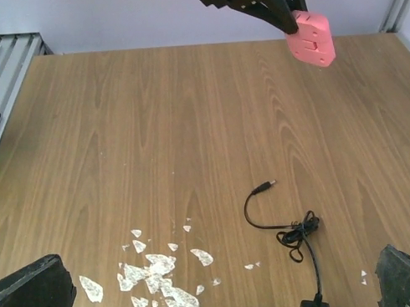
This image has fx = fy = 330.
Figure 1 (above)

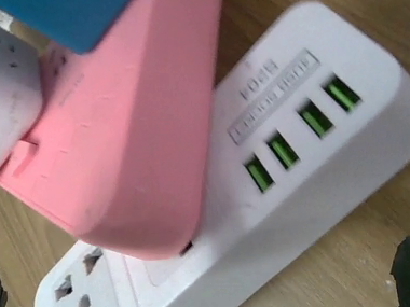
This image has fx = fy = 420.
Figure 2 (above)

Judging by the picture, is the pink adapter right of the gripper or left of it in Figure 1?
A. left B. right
B
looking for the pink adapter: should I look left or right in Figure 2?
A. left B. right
A
